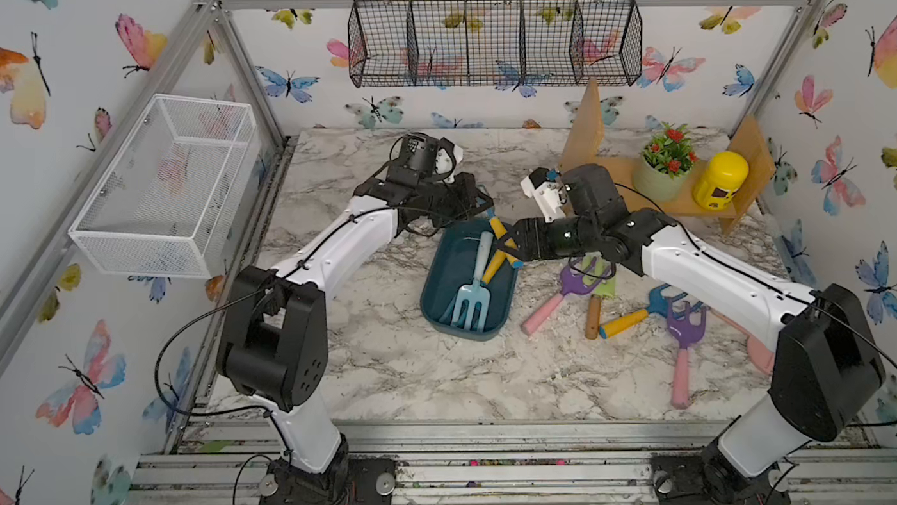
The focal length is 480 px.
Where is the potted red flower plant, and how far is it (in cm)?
(671, 141), 90.1 cm
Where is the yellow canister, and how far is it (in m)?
(725, 172), 0.921 m
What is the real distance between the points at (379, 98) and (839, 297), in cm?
100.6
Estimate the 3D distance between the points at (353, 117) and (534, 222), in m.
0.686
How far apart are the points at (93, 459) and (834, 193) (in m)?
1.318
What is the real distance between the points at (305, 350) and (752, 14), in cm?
105.2
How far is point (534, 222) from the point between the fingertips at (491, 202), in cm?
15.8
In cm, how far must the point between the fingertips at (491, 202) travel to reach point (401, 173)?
21.9
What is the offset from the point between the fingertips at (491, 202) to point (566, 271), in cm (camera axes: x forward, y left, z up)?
10.3, -15.5, -14.4
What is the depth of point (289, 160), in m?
1.198
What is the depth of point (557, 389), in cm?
84.9
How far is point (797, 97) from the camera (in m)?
1.048
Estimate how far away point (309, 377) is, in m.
0.494
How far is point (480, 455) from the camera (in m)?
0.784
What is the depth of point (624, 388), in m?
0.850
